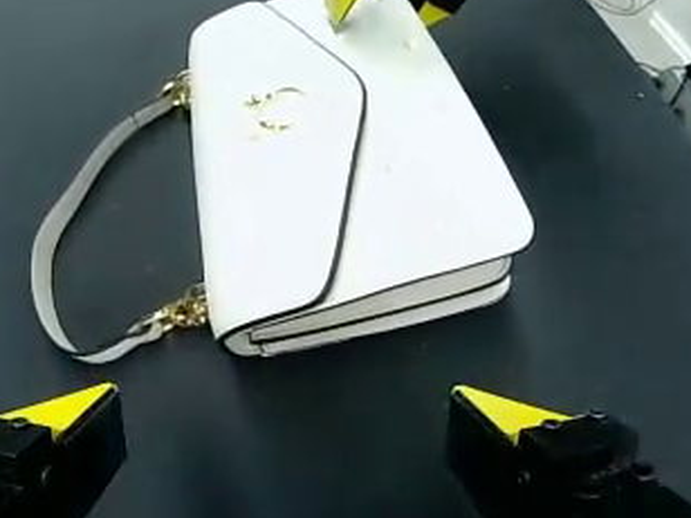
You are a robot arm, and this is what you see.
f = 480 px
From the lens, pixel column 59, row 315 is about 24 cm away.
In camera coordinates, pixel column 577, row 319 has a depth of 22 cm.
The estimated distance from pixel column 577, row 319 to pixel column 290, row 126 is 17 cm.
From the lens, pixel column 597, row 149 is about 26 cm away.
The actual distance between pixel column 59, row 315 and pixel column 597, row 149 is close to 33 cm.
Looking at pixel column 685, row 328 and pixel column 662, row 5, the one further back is pixel column 662, row 5.
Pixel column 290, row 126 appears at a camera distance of 21 cm.
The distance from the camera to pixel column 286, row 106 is 21 cm.
